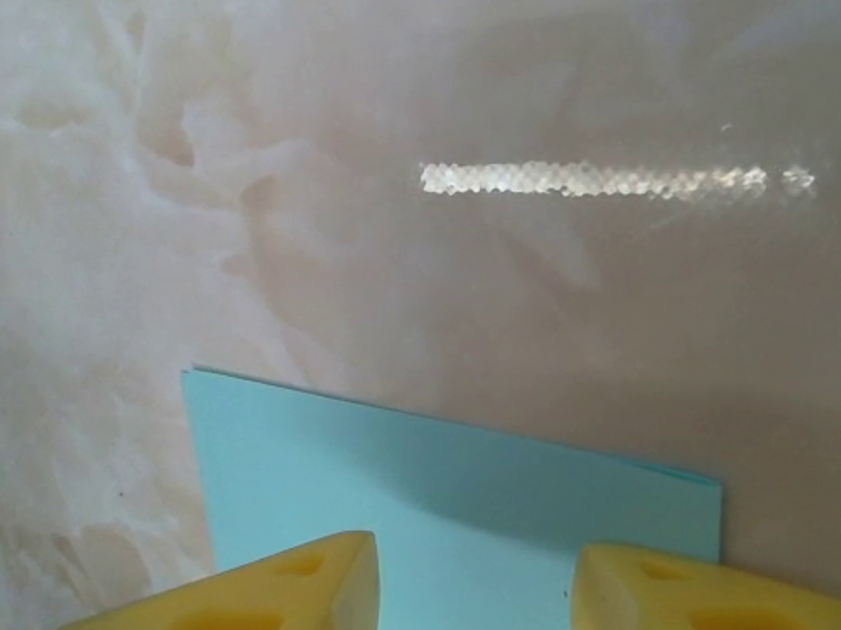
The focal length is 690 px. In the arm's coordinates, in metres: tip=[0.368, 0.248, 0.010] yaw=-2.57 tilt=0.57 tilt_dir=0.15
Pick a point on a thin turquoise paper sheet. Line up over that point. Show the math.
Thin turquoise paper sheet: pixel (478, 513)
Going straight down, the gripper lands at: (507, 545)
Error right in the picture ≈ -0.005 m
Error up in the picture ≈ 0.003 m
Picture right, in the arm's axes = (cos(yaw), sin(yaw)) = (cos(-2.57), sin(-2.57)) = (-0.841, -0.541)
Picture up, in the arm's axes = (-sin(yaw), cos(yaw)) = (0.541, -0.841)
Move = error right × picture right + error up × picture up = -0.005 × (-0.841, -0.541) + 0.003 × (0.541, -0.841) = (0.006, 0.000) m
Goal = tip + move = (0.368, 0.248) + (0.006, 0.000) = (0.374, 0.248) m
Distance to move = √(0.006² + 0.000²) = 0.006 m
Lined up already (within 0.02 m)? 0.006 < 0.02, so yes
